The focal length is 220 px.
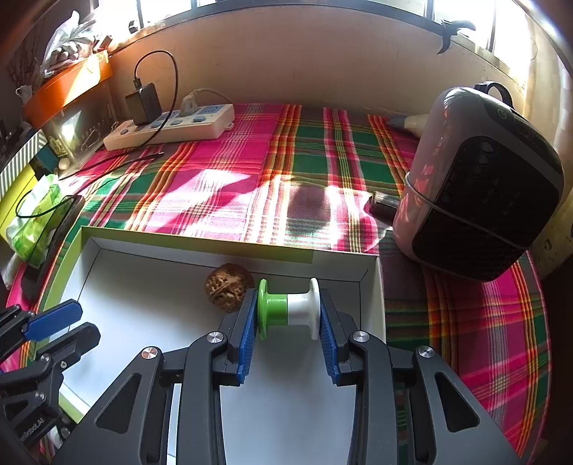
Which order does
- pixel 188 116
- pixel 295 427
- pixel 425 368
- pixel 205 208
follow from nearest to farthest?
pixel 425 368, pixel 295 427, pixel 205 208, pixel 188 116

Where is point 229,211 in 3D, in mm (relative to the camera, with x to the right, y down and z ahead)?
(-47, -24, 184)

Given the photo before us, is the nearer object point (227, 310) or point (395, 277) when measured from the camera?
point (227, 310)

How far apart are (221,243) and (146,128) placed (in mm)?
290

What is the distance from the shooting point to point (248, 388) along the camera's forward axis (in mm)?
106

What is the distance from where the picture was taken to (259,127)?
0.281 metres

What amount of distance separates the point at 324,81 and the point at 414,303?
1.186 ft

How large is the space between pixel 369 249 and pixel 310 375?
10.1 centimetres

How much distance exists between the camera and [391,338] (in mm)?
122

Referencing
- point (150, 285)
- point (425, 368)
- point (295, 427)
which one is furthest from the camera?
point (150, 285)

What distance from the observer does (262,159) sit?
0.761 ft

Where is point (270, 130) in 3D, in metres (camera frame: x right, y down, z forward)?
(-0.020, -0.150, 0.274)

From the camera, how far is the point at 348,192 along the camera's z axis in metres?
0.198

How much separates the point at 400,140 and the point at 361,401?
0.326 meters

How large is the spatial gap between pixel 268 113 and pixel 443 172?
29.7 centimetres

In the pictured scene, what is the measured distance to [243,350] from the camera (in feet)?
0.243

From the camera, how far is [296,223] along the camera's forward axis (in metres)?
0.176

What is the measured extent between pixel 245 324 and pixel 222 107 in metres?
0.310

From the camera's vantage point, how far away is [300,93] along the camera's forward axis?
329 mm

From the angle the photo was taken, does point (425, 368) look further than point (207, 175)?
No

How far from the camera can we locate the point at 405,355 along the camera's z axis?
0.070m

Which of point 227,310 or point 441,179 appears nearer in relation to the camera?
point 441,179

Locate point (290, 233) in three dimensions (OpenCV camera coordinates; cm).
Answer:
(0.4, -0.6, 17.1)
